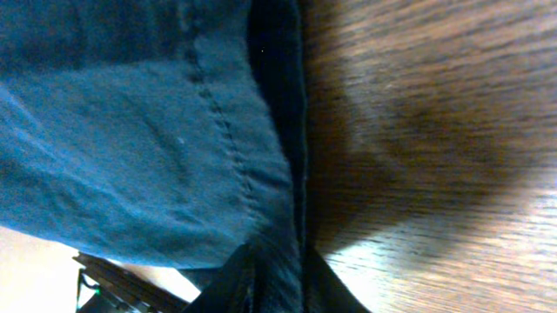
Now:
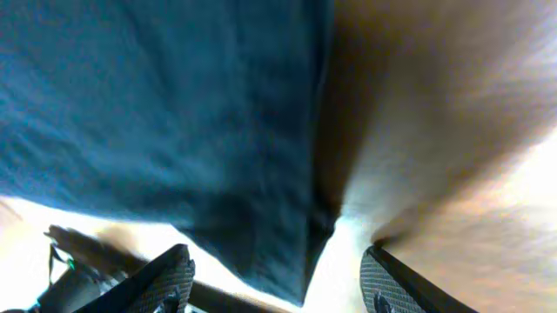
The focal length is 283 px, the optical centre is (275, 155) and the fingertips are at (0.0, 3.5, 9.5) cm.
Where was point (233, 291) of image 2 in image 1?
out of view
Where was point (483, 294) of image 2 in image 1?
out of view
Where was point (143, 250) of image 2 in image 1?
[163, 284]
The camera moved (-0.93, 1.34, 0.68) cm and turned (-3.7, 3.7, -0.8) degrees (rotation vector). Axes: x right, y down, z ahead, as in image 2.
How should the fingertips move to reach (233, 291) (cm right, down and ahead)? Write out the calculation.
In image 1: out of view, so can't triangulate
Depth by eye ≈ 21.9 cm
Right of the camera = (x − centre x) × depth / focal length = (233 − 275) × 21.9 / 283 = -3.3 cm
Down from the camera = (y − centre y) × depth / focal length = (291 − 155) × 21.9 / 283 = 10.5 cm
From the fingertips = (right, down, depth) − fingertips = (-3.3, 10.5, 21.9) − (0.0, 3.5, 9.5) = (-3.3, 7.0, 12.4) cm
Between the fingers? no
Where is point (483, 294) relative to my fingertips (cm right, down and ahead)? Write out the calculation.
In image 1: out of view, so can't triangulate
Depth by eye ≈ 8.5 cm
Right of the camera = (x − centre x) × depth / focal length = (483 − 275) × 8.5 / 283 = 6.2 cm
Down from the camera = (y − centre y) × depth / focal length = (294 − 155) × 8.5 / 283 = 4.2 cm
From the fingertips = (right, down, depth) − fingertips = (6.2, 4.2, 8.5) − (0.0, 3.5, 9.5) = (6.2, 0.7, -1.0) cm
Between the fingers? no
